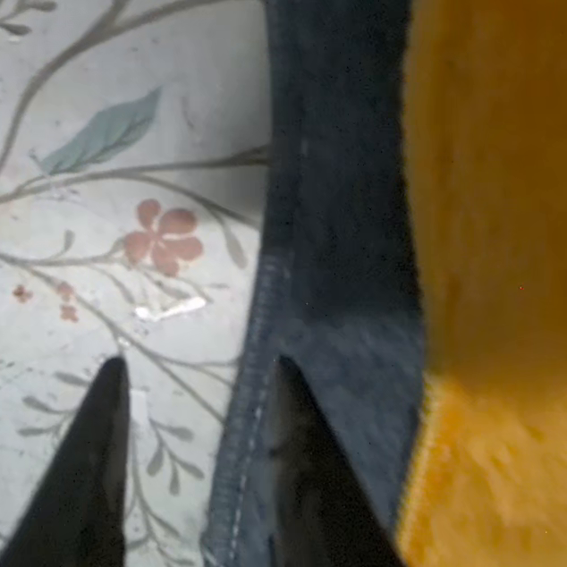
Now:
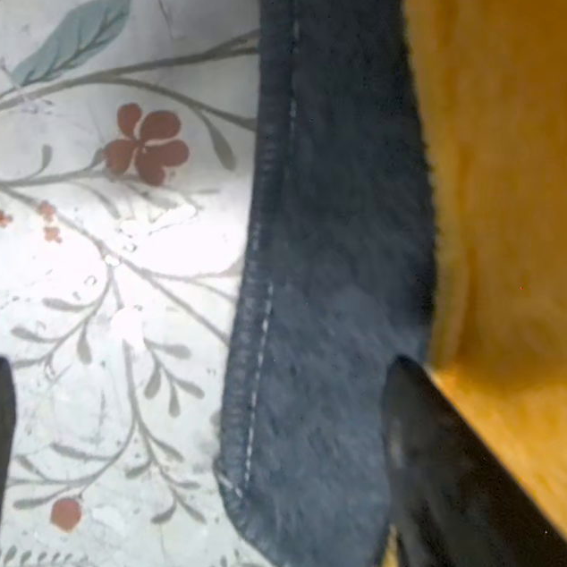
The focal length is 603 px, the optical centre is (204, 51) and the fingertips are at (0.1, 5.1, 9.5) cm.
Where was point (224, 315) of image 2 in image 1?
[224, 402]
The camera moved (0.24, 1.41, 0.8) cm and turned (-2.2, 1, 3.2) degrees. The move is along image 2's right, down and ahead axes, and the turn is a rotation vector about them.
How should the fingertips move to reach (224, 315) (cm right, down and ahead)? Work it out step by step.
Same point in image 1: (224, 402)
Lens distortion: small, but non-square pixels can throw off triangulation
Depth ≈ 12.0 cm
Right of the camera ≈ 0.4 cm
Down from the camera ≈ 4.9 cm
From the fingertips = (right, down, depth) - fingertips = (0.4, 4.9, 12.0) - (0.1, 5.1, 9.5) = (0.3, -0.2, 2.5) cm
Would the fingertips close on that exact spot? no
